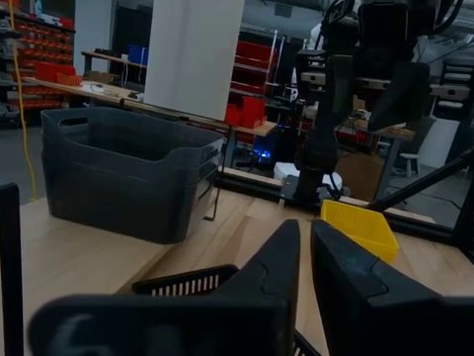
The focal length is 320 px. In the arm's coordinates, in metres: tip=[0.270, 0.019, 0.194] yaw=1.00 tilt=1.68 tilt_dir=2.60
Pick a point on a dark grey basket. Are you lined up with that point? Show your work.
Dark grey basket: pixel (124, 172)
Going straight down, the gripper lands: below the picture
Error right in the picture ~ -0.180 m
Error up in the picture ~ 0.260 m
Picture right, in the arm's axes = (cos(yaw), sin(yaw)) = (cos(1.00), sin(1.00)) = (0.540, 0.841)
Picture up, in the arm's axes = (-sin(yaw), cos(yaw)) = (-0.841, 0.540)
Move = error right * picture right + error up * picture up = -0.180 * (0.540, 0.841) + 0.260 * (-0.841, 0.540) = (-0.316, -0.011) m
Target = tip + move = (0.270, 0.019) + (-0.316, -0.011) = (-0.046, 0.008) m
Distance to move = sqrt((-0.316)**2 + (-0.011)**2) = 0.316 m
Lined up (within 0.02 m)? 0.316 >= 0.02, so no
